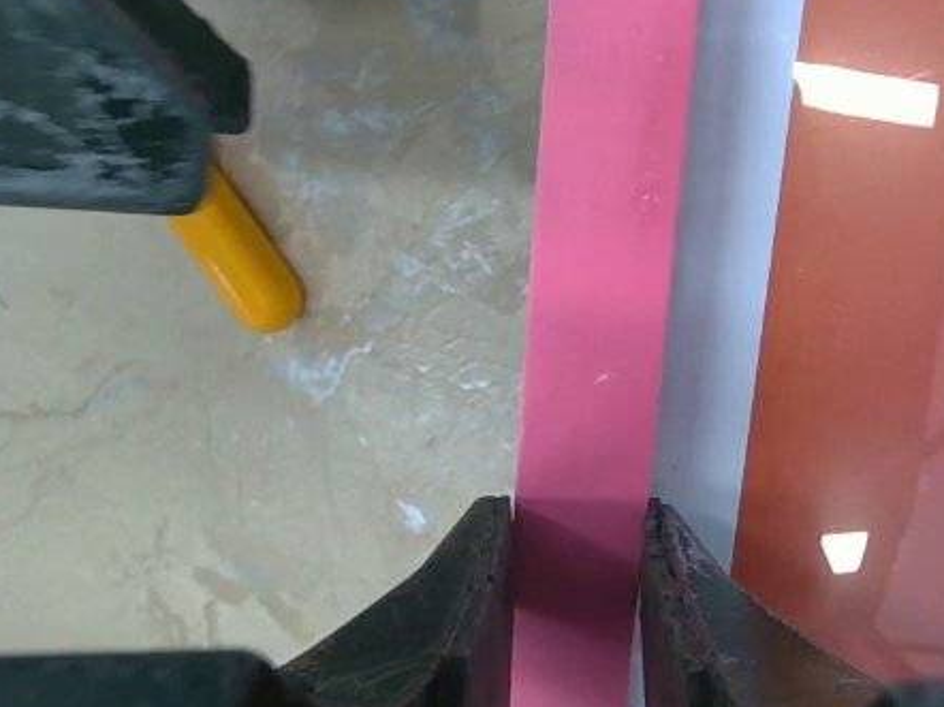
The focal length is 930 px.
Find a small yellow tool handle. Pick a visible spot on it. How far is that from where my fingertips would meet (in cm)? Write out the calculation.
Where the fingertips would meet: at (582, 530), depth ≈ 14.8 cm
Small yellow tool handle: at (221, 233), depth ≈ 23.2 cm
Ahead = object depth - fingertip depth = 23.2 - 14.8 = 8.4 cm
Right of the fingertips ≈ -9.2 cm
Down from the fingertips ≈ -5.9 cm
Total distance = sqrt(ahead^2 + right^2 + down^2) = sqrt(8.4^2 + (-9.2)^2 + (-5.9)^2) = 13.8 cm
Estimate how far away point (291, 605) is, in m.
0.270
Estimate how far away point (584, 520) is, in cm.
13.6
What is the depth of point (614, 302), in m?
0.130
